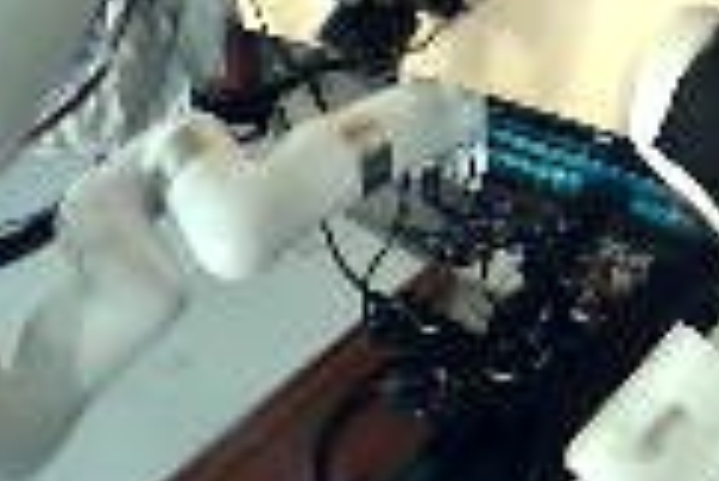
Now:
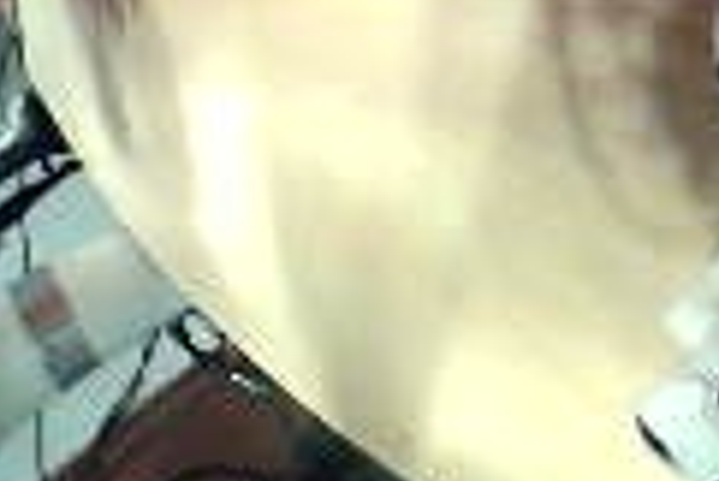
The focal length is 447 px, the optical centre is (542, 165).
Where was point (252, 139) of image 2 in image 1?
out of view
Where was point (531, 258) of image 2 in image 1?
out of view
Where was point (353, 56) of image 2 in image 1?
out of view
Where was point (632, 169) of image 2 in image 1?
out of view
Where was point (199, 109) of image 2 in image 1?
out of view
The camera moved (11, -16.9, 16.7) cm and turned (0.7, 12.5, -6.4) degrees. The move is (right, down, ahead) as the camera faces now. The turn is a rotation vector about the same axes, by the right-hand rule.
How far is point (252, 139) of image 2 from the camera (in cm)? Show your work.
In image 1: out of view, so can't triangulate
Depth by eye ≈ 14.2 cm
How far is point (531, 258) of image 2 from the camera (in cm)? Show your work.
In image 1: out of view, so can't triangulate
Depth by eye ≈ 10.9 cm
